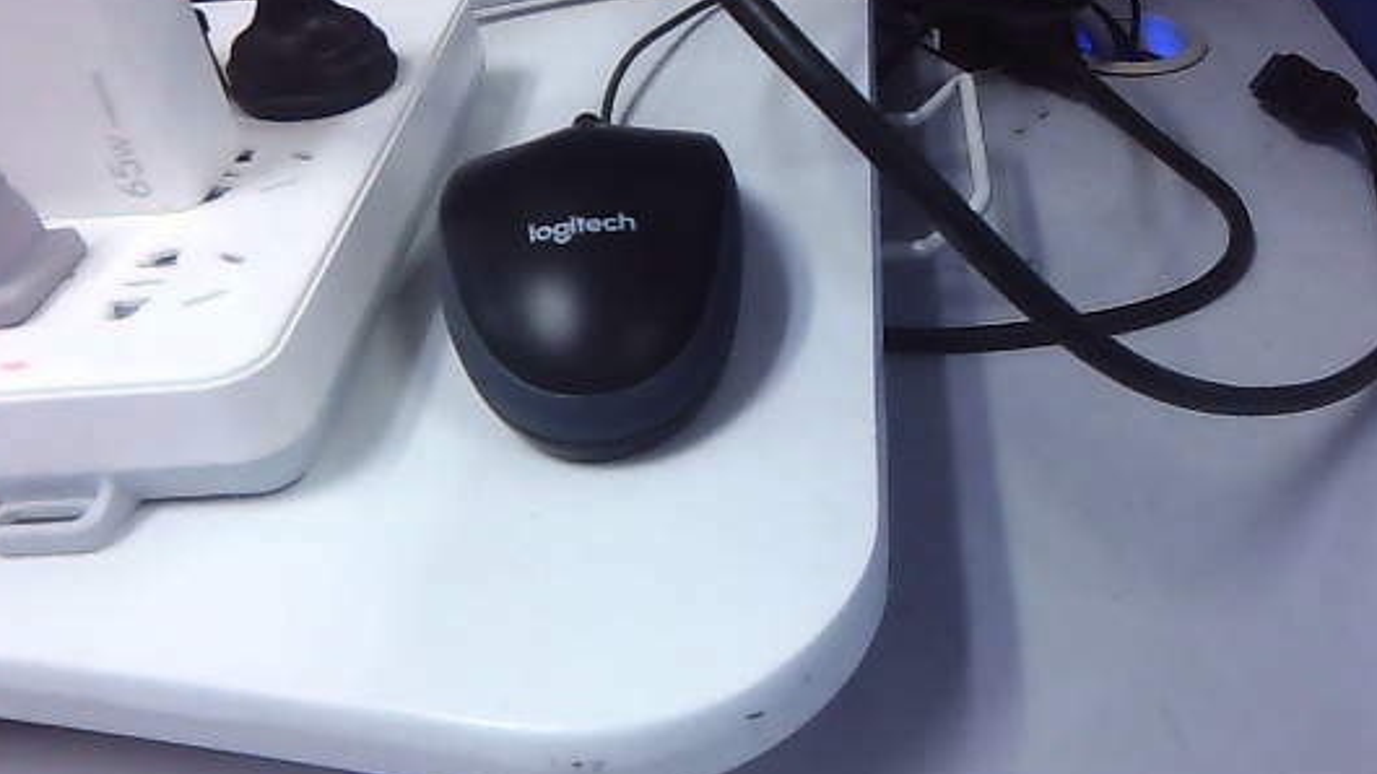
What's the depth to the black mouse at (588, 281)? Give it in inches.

Maybe 8.3 in.

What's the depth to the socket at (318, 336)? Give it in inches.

Maybe 8.5 in.

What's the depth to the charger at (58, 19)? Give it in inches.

Maybe 8.5 in.

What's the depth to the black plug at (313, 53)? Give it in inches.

Maybe 10.6 in.

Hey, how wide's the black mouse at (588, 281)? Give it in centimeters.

About 5.6 cm across.

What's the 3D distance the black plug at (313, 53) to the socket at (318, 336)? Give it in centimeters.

They're about 8.8 cm apart.

